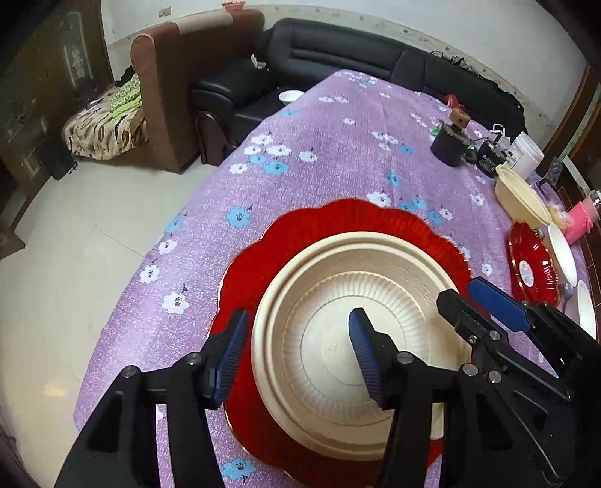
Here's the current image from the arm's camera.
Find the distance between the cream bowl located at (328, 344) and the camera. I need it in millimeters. 146
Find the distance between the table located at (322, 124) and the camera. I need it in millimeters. 291
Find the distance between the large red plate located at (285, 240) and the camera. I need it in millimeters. 148
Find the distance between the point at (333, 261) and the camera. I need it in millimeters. 148
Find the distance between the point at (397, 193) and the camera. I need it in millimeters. 245
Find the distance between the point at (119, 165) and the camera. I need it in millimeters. 1254
